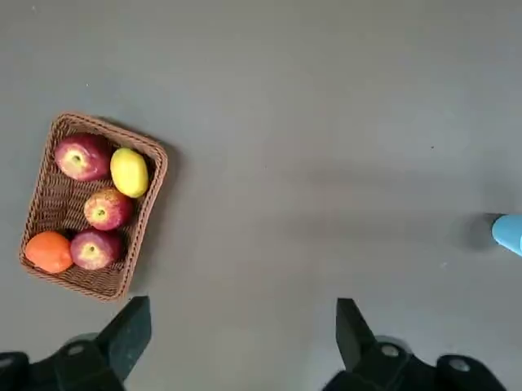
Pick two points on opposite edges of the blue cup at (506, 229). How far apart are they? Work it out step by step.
True size: about 6.1 cm
Endpoints: (506, 215), (506, 248)
Size in the image = 248 - 215 = 33 px
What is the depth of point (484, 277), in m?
0.607
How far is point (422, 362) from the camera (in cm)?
10.2
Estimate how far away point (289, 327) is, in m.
0.628
